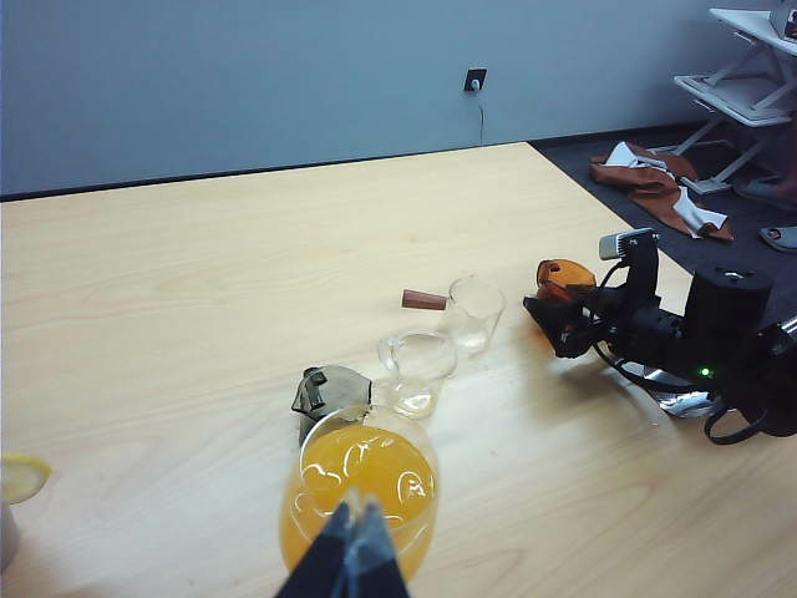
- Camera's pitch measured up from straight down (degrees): 49°
